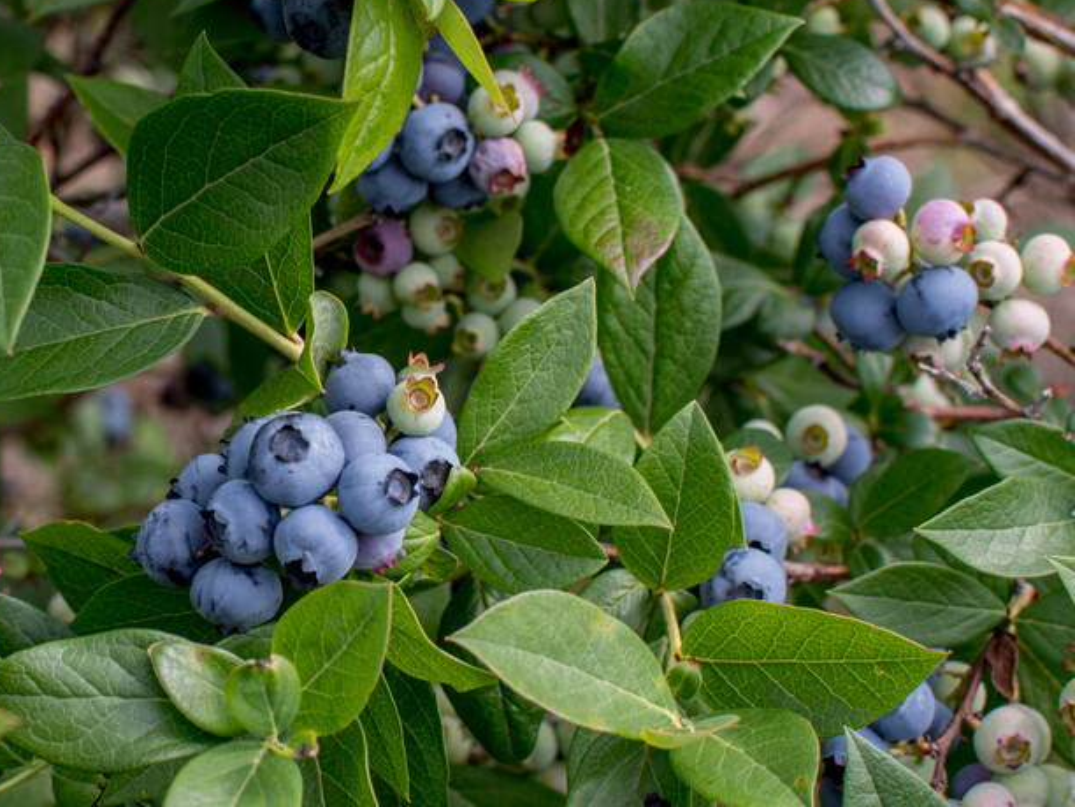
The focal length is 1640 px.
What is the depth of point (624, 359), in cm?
33.0
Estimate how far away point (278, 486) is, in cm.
24.9
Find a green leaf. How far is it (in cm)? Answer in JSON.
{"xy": [60, 338], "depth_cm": 27.1}
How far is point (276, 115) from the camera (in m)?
0.253
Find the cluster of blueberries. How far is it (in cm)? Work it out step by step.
Location: (301, 489)
Edge pixels: (164, 584), (445, 401)
Apparent size = √((445 − 164)² + (584 − 401)²) = 335 px
Real size ≈ 5.2 cm
Depth = focal length × real size ÷ apparent size = 1640 × 5.2 ÷ 335 = 25.5 cm
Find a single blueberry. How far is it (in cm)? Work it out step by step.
Location: (295, 459)
Edge pixels: (260, 494), (331, 426)
Apparent size = √((331 − 260)² + (494 − 426)²) = 98 px
Real size ≈ 1.5 cm
Depth = focal length × real size ÷ apparent size = 1640 × 1.5 ÷ 98 = 25.1 cm
